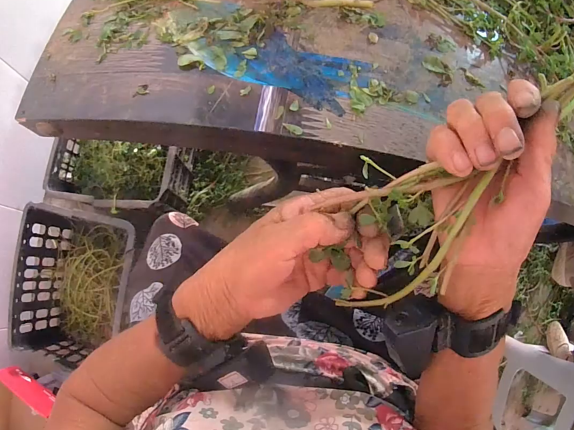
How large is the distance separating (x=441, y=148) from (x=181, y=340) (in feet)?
0.683

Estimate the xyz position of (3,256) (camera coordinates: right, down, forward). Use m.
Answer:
(-0.765, 0.102, 0.647)

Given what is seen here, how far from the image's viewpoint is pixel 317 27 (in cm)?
23.4

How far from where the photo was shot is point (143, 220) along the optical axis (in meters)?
0.769

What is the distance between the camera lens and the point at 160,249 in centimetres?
48.3

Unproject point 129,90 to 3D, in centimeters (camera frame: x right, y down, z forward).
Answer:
(-11.8, -9.7, 22.0)

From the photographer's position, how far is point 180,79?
0.222 metres

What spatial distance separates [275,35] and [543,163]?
0.673 ft

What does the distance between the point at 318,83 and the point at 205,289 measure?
6.47 inches

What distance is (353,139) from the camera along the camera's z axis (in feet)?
0.714

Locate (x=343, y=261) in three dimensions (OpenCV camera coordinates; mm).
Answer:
(42, 34, 239)

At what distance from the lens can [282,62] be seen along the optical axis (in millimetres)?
226

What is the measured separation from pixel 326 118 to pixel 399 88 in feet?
0.211

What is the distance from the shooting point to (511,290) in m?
0.183

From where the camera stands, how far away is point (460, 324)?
19.5cm

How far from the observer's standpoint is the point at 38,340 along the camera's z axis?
2.401 ft

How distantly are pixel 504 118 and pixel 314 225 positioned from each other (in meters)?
0.126
